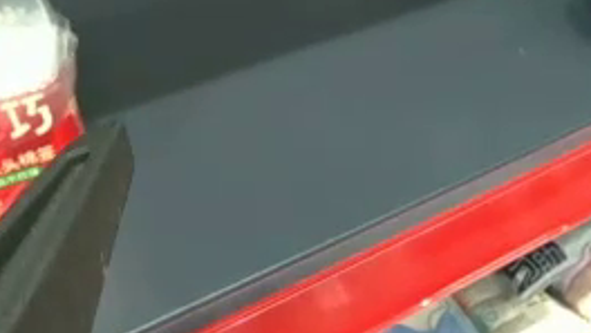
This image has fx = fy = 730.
point (1, 159) depth:
319 millimeters
point (401, 179) distance from viewpoint:
343 millimeters
point (79, 54) distance to camera:
454 millimeters
point (16, 63) z-depth:
305 millimeters
point (345, 267) observed depth:
320 millimeters
nearer of point (332, 108) and point (341, 276):
point (341, 276)
Euclidean distance point (79, 54) to point (16, 63):
152 millimeters
